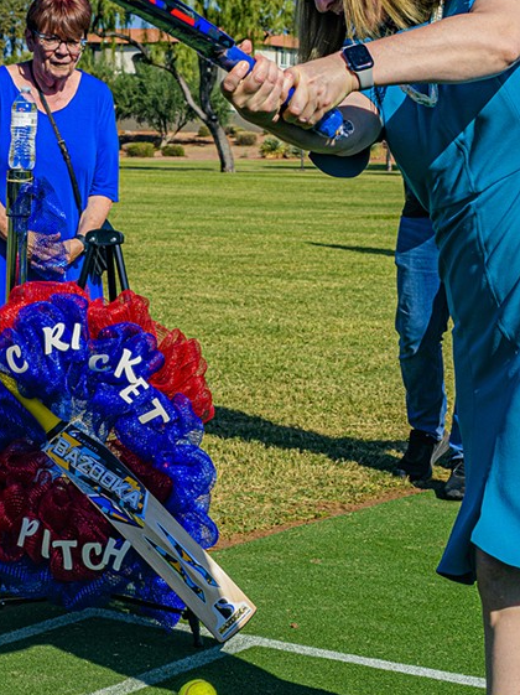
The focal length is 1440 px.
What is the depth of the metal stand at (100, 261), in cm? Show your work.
Edge pixels: (105, 222), (112, 301)
Real size ≈ 31.5 cm
Size in pixels = √((112 − 105)² + (301 − 222)²) = 79 px
Distance = focal length × real size / size in pixels = 1440 × 31.5 / 79 = 574.2 cm
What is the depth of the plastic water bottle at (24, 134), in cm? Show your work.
Edge pixels: (24, 96), (19, 175)
Real size ≈ 34.9 cm
Size in pixels = √((24 − 19)² + (175 − 96)²) = 79 px
Distance = focal length × real size / size in pixels = 1440 × 34.9 / 79 = 636.2 cm
